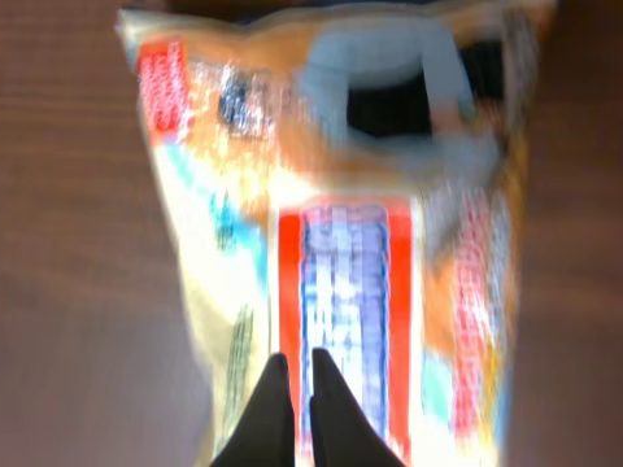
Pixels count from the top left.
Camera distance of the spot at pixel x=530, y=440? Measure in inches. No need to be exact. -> 7 inches.
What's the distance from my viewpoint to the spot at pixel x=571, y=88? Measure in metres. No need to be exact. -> 0.14 metres.
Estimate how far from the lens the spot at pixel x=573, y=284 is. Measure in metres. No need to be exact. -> 0.16 metres.
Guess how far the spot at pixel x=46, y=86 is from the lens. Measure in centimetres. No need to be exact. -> 16 centimetres.
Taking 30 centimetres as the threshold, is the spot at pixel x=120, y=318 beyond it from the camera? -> Nope.
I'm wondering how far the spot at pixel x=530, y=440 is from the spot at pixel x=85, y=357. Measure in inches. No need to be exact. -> 8 inches.
